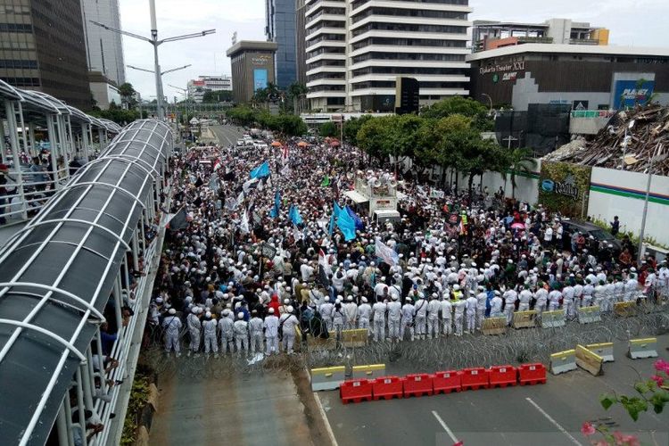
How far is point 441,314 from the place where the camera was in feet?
41.3

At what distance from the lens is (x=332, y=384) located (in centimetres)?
1030

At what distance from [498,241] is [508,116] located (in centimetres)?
1433

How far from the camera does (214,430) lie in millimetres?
8945

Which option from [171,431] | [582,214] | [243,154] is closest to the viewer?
[171,431]

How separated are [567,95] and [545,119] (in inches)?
1527

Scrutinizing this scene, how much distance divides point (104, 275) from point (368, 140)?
3424 centimetres

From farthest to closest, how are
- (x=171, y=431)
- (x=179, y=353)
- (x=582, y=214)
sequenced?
(x=582, y=214), (x=179, y=353), (x=171, y=431)

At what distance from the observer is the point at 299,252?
1566cm

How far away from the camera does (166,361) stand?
11.0 meters

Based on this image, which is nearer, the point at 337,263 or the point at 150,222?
the point at 150,222

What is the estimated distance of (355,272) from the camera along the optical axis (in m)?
14.0

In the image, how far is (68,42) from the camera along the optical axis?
7538cm

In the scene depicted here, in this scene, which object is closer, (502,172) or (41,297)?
(41,297)

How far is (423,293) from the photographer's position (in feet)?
42.0

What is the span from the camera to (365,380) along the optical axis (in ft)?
32.5

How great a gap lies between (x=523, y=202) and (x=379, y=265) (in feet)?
49.9

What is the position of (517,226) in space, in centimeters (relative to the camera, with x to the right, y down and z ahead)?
(657, 11, 1859)

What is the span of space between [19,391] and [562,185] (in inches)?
998

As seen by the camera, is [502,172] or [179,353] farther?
[502,172]

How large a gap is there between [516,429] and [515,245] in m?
9.74

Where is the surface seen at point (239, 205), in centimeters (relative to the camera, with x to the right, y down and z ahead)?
(-394, -72, 2150)

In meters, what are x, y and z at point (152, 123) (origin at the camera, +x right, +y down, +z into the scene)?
(-5.92, -3.25, 16.92)
